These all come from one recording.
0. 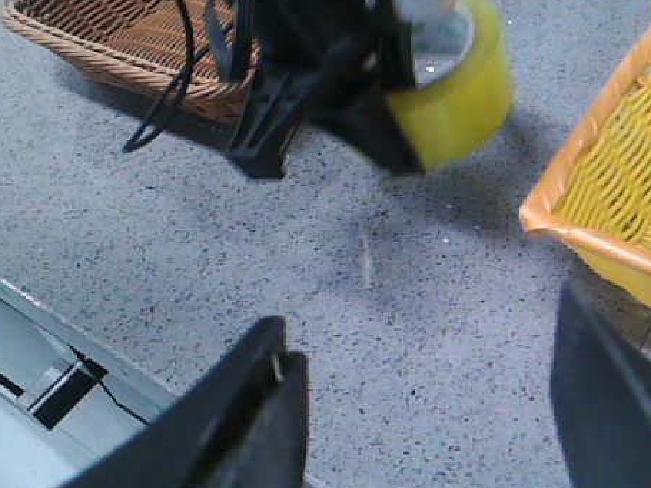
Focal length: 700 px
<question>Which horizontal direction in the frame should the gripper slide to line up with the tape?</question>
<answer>Right</answer>
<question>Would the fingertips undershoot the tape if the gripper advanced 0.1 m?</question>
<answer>Yep</answer>
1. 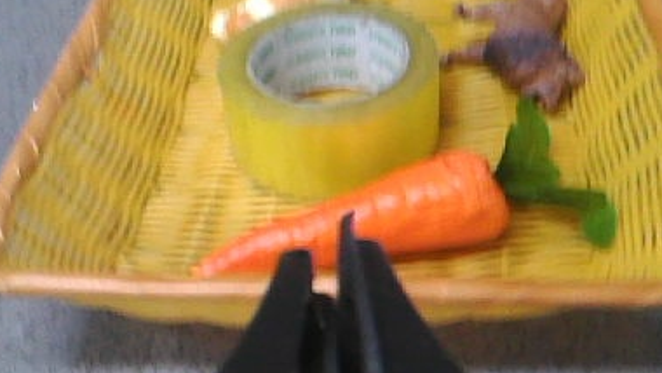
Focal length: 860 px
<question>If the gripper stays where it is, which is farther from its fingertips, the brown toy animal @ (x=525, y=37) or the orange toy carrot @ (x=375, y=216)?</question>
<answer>The brown toy animal</answer>
